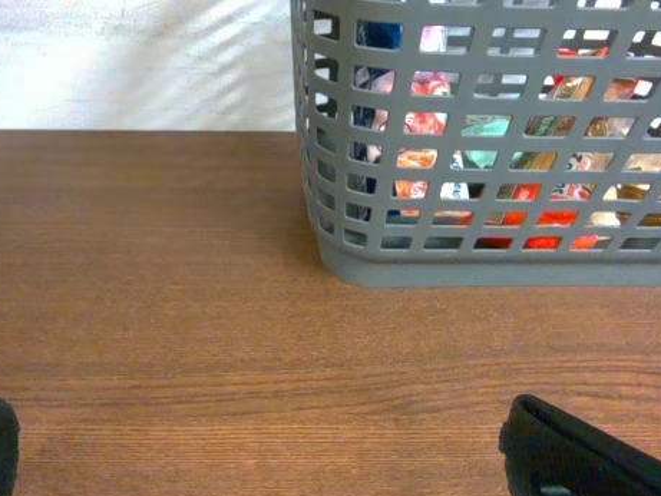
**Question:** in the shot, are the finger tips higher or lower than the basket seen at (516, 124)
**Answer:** lower

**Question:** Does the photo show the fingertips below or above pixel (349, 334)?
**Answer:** below

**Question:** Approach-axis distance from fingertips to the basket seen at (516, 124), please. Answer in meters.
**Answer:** approximately 0.200 meters

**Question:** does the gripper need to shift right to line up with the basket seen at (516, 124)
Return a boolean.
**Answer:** true

